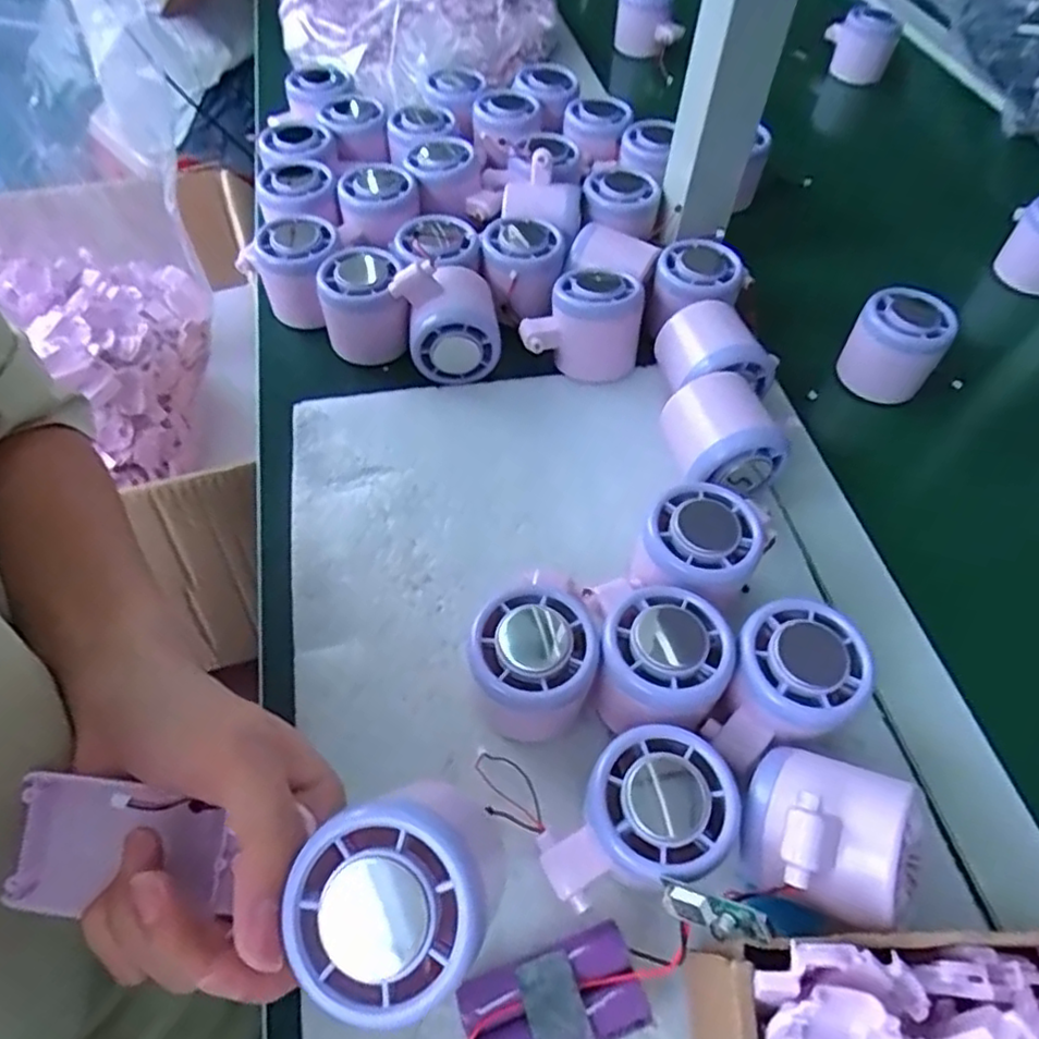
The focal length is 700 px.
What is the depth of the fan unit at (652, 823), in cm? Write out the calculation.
Edges: (543, 852), (731, 852)
Real size: about 7.5 cm
Apparent size = 731 - 543 = 188 px
Distance = focal length * real size / apparent size = 700 * 7.5 / 188 = 27.9 cm
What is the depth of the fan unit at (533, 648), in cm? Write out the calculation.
Edges: (534, 576), (533, 742)
Real size: about 7.5 cm
Apparent size = sqrt((534 - 533)^2 + (742 - 576)^2) = 166 px
Distance = focal length * real size / apparent size = 700 * 7.5 / 166 = 31.6 cm
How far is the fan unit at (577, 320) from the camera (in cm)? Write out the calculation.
Edges: (518, 326), (640, 325)
Real size: about 7.8 cm
Apparent size = sqrt((640 - 518)^2 + (326 - 325)^2) = 122 px
Distance = focal length * real size / apparent size = 700 * 7.8 / 122 = 44.8 cm
